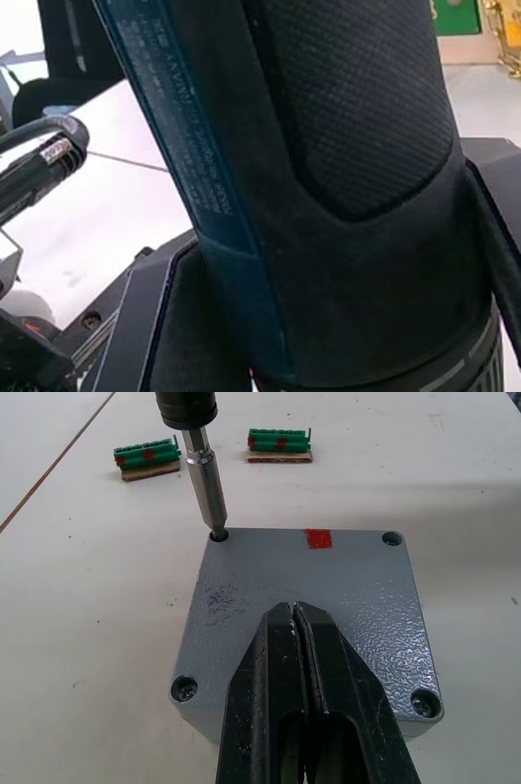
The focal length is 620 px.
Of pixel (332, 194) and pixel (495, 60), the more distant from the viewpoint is pixel (495, 60).
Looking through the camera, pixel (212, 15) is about 2.2 inches away.
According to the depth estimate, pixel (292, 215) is 2.5 inches from the camera.
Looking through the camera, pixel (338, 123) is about 2.4 inches away.
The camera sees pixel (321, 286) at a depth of 2.7 inches.
